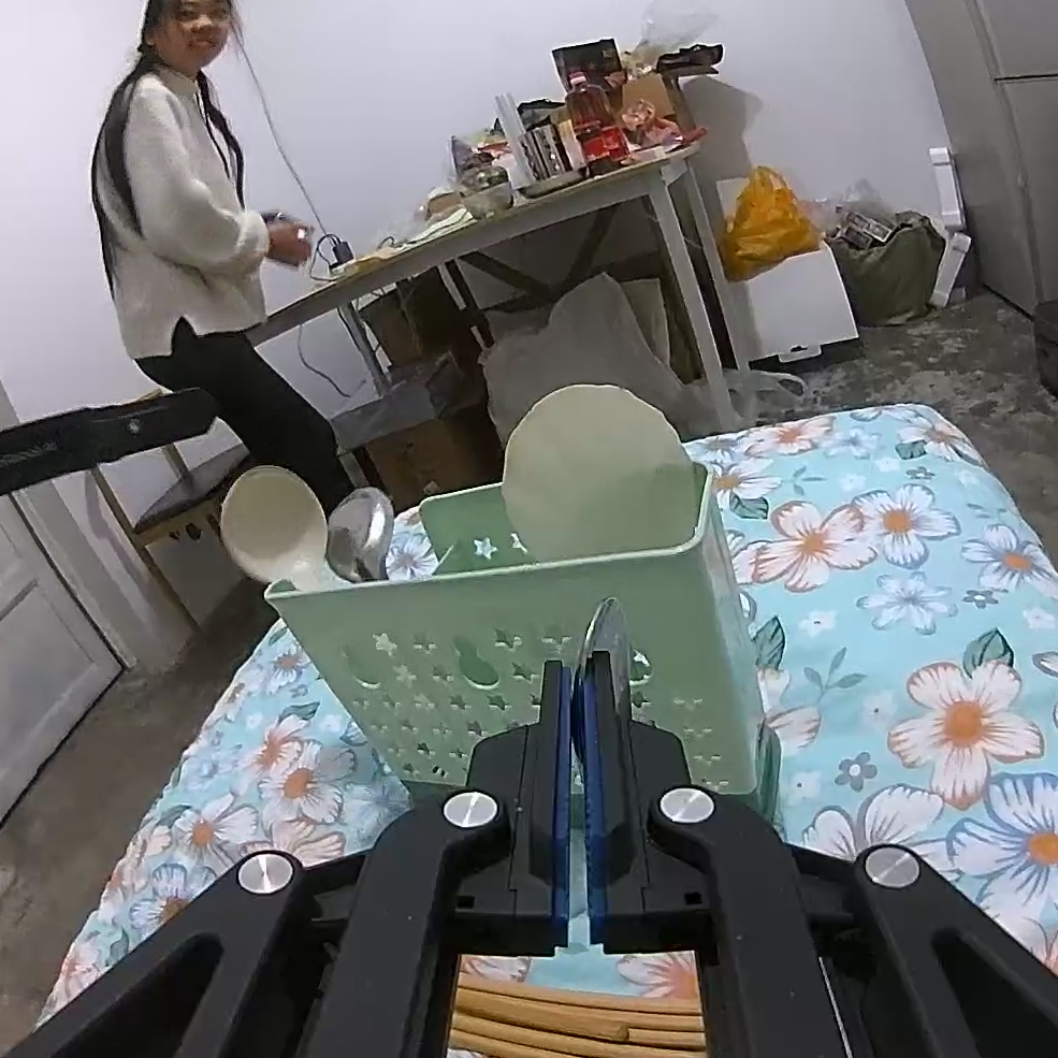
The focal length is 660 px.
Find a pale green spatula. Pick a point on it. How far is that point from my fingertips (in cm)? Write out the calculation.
Where the fingertips would meet: pixel (575, 701), depth: about 12.9 cm
Pale green spatula: pixel (595, 476), depth: about 23.4 cm
Ahead = object depth - fingertip depth = 23.4 - 12.9 = 10.5 cm
Right of the fingertips: about 0.8 cm
Down from the fingertips: about -5.2 cm
Straight-line distance = sqrt(ahead^2 + right^2 + down^2) = sqrt(10.5^2 + 0.8^2 + (-5.2)^2) = 11.7 cm
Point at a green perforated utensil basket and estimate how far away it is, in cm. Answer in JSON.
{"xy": [534, 624], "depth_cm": 21.3}
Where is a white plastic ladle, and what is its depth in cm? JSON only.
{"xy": [272, 522], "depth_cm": 29.0}
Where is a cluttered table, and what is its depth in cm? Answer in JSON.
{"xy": [525, 229], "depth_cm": 113.3}
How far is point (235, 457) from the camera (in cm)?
166.0
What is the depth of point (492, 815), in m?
0.080
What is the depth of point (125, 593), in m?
1.596
